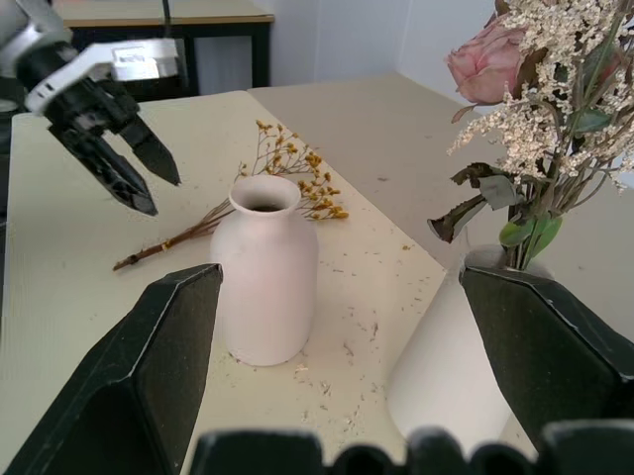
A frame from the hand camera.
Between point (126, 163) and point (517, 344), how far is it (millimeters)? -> Straight line: 307 mm.
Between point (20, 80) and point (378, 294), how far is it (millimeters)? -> Straight line: 339 mm.
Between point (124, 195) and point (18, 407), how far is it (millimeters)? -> Straight line: 166 mm.
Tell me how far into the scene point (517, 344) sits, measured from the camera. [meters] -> About 0.080 m.
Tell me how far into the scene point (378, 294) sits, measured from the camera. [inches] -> 14.8 in, roughly.
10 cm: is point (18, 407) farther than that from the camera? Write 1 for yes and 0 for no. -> 1
